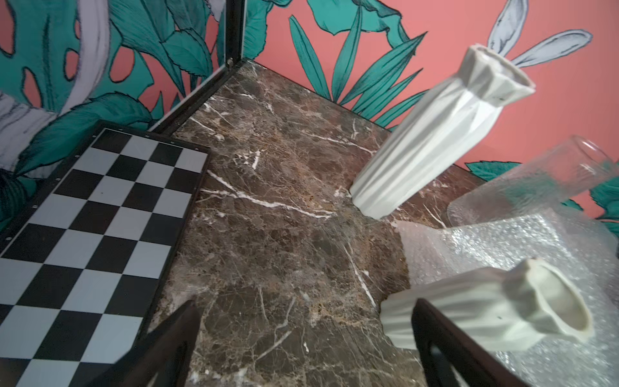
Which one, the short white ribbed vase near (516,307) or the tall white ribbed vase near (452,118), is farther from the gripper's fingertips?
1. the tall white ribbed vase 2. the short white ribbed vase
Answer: 1
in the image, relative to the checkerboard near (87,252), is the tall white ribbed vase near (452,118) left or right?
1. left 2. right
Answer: 2
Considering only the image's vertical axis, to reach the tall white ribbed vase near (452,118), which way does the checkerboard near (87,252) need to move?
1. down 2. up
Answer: 2
